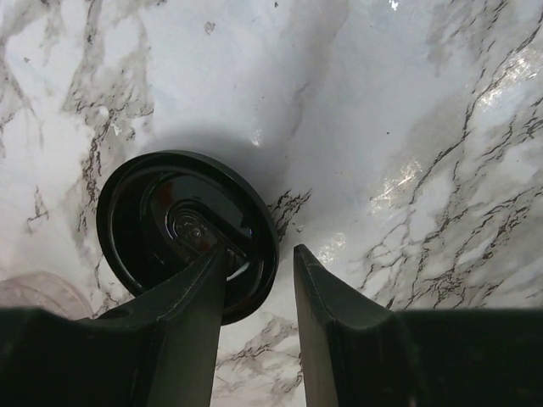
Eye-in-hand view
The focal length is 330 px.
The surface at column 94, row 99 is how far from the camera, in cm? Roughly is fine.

around 15 centimeters

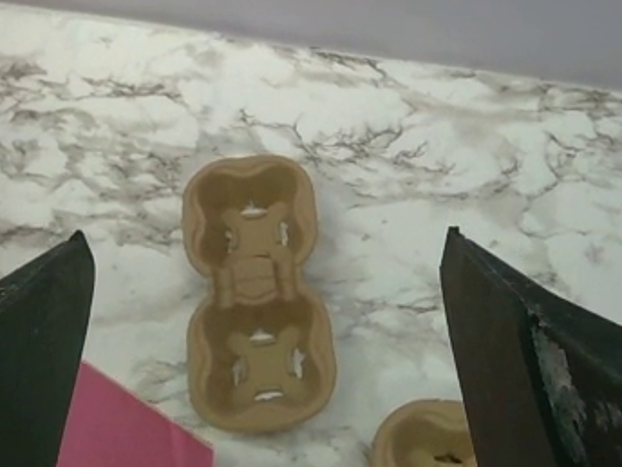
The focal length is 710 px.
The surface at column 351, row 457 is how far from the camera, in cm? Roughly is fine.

around 52 centimeters

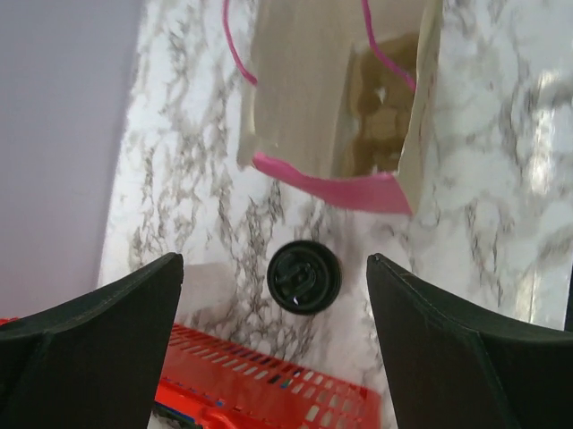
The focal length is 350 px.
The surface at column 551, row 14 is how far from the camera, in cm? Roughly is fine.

around 42 centimeters

